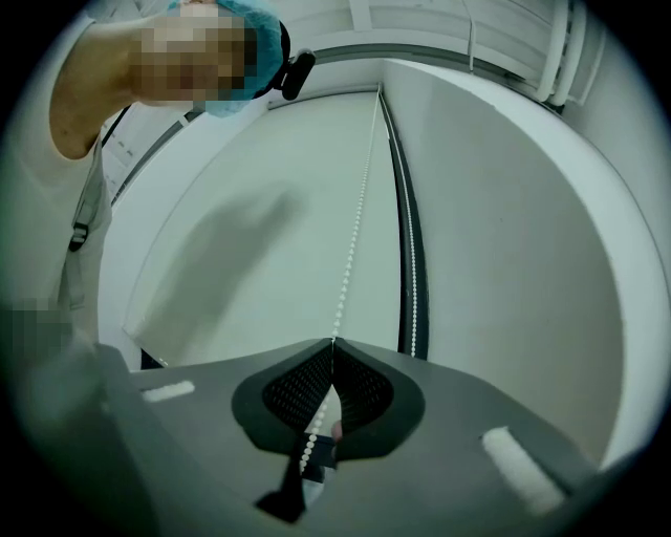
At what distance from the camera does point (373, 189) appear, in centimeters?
33.1 cm
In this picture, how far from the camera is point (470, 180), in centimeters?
11.6 cm
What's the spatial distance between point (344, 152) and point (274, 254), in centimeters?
34.6 cm
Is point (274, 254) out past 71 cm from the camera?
No
